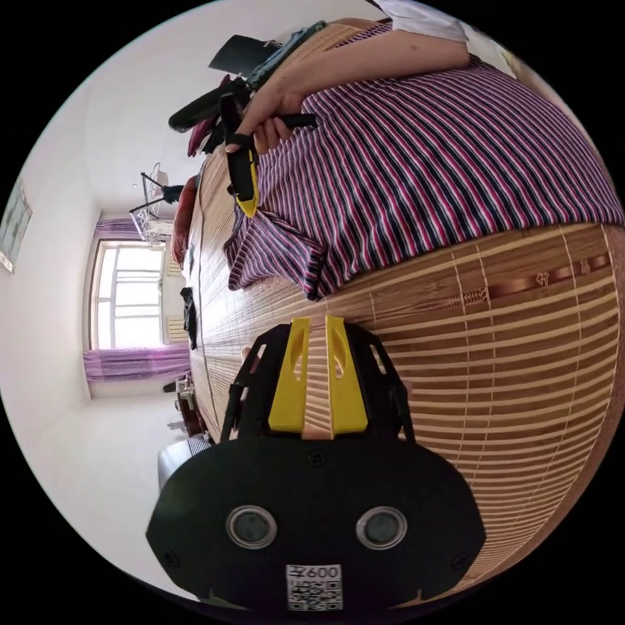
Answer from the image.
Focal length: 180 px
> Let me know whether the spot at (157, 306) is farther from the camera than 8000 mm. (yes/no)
No.
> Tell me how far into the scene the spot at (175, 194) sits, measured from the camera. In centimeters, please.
213.3
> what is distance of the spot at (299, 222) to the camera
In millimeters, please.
242
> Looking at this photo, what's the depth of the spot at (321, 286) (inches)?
8.2
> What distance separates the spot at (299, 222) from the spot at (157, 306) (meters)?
5.191
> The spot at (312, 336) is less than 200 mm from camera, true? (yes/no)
No.
